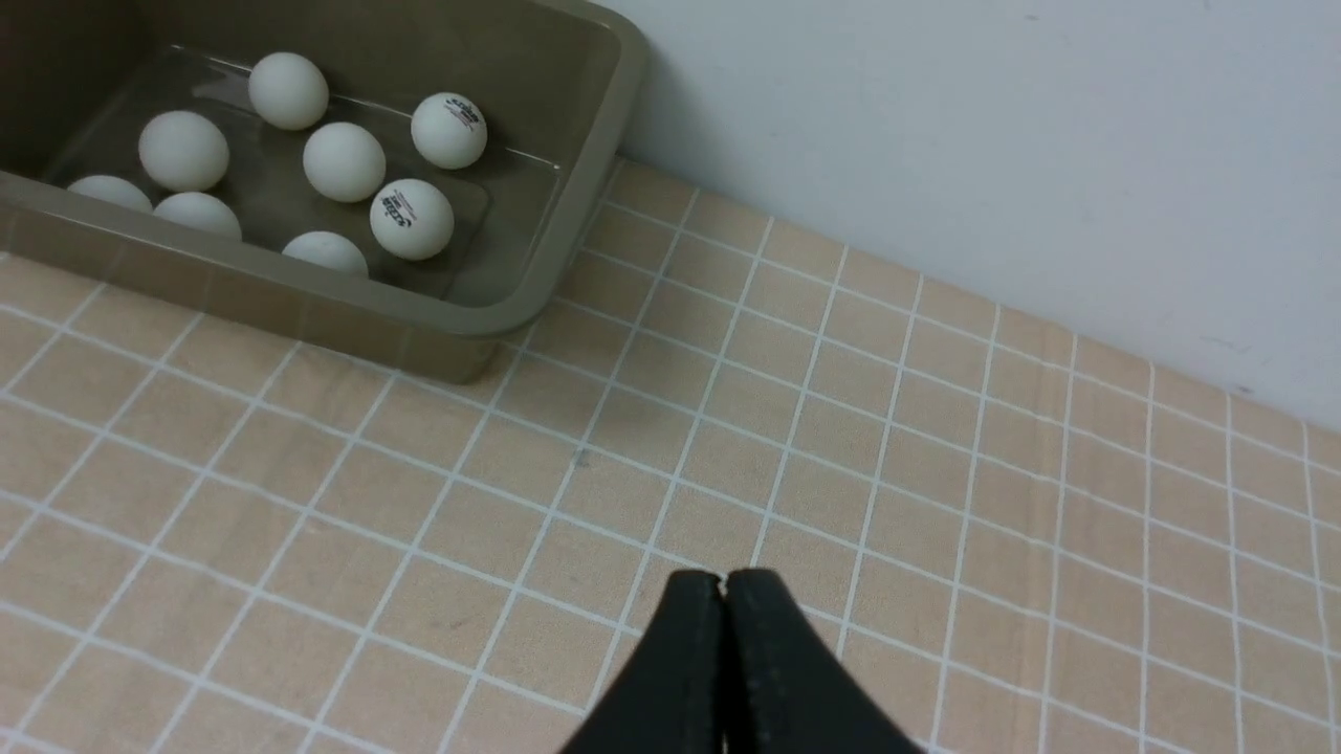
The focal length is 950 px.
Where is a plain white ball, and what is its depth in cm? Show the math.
Location: (342, 153)
Edge pixels: (344, 123), (344, 201)
Apparent size = 201 − 123 = 78 px
Actual size ≈ 3.9 cm
Depth = focal length × actual size / apparent size = 950 × 3.9 / 78 = 47.5 cm
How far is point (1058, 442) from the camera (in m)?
0.515
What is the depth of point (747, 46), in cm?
49.1
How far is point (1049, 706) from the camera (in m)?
0.428
